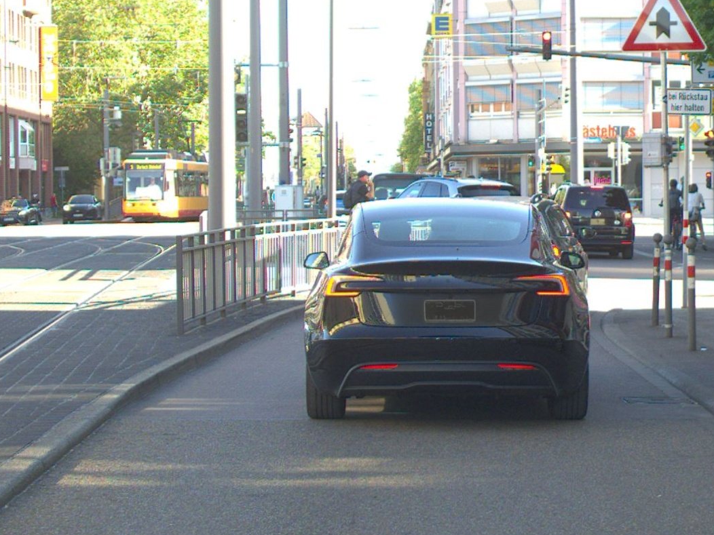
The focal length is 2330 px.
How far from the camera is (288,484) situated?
12075 millimetres

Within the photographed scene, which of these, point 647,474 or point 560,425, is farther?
point 560,425

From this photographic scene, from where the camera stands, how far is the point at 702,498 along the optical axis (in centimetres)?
1148

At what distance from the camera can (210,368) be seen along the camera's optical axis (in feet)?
64.0

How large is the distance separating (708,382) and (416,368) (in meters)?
4.32

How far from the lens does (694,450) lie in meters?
13.6

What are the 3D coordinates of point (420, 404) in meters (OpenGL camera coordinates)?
(0.39, -0.83, -14.23)

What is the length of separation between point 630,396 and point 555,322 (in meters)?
3.15

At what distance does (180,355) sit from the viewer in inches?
780

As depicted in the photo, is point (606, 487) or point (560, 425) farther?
point (560, 425)

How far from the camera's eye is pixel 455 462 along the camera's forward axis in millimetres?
13003

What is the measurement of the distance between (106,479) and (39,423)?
2122 mm

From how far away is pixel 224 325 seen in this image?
77.8 ft

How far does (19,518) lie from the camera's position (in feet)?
36.3

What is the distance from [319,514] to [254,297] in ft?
48.8

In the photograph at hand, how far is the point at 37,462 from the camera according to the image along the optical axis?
12.5m

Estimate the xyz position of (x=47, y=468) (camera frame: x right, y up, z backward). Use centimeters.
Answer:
(-161, -104, -1220)

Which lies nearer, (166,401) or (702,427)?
(702,427)

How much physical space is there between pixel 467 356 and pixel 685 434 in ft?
4.93

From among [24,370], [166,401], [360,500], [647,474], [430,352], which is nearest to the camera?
[360,500]

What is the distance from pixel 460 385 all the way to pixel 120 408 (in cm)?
258

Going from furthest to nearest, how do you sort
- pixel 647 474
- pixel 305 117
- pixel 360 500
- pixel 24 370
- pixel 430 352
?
pixel 305 117
pixel 24 370
pixel 430 352
pixel 647 474
pixel 360 500

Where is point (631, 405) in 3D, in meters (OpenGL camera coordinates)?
(1.94, -0.97, -16.41)
